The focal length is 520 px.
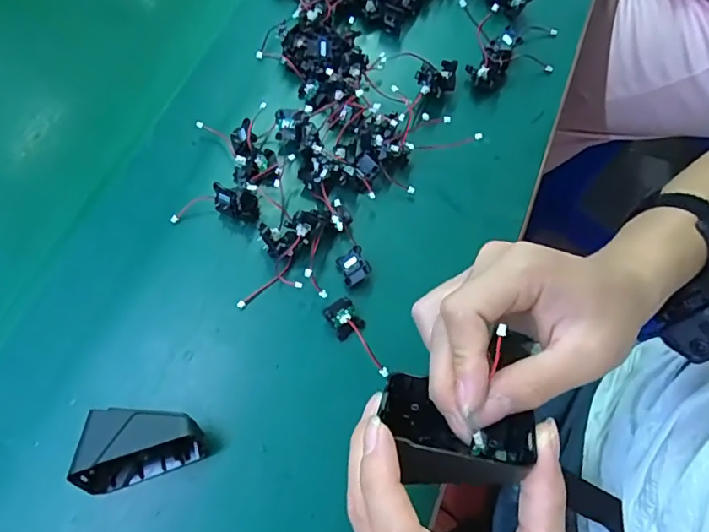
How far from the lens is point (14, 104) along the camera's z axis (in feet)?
2.804

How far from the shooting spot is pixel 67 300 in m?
0.363

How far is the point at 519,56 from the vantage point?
0.446 m

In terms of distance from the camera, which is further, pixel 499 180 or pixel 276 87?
pixel 276 87

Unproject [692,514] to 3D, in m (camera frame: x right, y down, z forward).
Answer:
(0.211, 0.155, 0.327)

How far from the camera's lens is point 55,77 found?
0.884 m

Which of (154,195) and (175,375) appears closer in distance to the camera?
(175,375)

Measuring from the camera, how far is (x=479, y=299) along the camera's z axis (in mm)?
230

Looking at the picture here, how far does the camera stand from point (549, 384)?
234 mm

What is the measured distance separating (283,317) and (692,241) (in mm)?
255

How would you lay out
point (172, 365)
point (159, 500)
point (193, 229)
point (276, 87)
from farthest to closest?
point (276, 87) > point (193, 229) > point (172, 365) > point (159, 500)

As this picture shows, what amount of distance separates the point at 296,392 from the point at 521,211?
21.1cm

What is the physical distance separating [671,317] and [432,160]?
19.8 cm

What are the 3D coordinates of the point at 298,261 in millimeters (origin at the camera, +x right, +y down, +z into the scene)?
(-40, -3, 373)

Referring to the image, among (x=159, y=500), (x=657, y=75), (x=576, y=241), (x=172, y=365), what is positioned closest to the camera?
(x=159, y=500)

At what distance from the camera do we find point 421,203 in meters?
0.400

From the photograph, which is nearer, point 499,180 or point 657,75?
point 499,180

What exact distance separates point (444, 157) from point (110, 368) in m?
0.287

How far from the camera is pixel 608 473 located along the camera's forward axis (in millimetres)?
398

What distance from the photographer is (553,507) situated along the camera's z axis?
0.225 meters

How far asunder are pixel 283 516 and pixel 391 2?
0.418m

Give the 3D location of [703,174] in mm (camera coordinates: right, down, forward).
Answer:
(248, -65, 373)

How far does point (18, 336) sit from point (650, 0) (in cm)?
71.0
